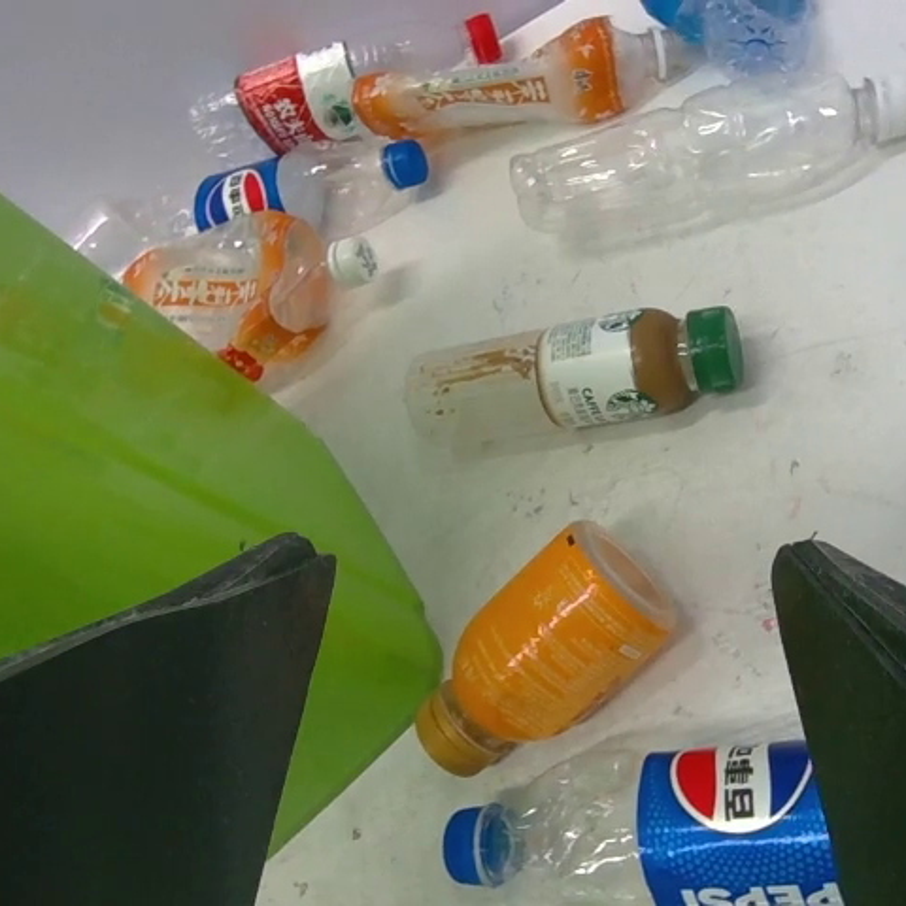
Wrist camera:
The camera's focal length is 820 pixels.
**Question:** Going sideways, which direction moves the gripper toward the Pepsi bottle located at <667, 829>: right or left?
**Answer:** right

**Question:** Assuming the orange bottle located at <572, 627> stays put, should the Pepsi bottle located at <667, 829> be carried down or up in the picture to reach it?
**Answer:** up

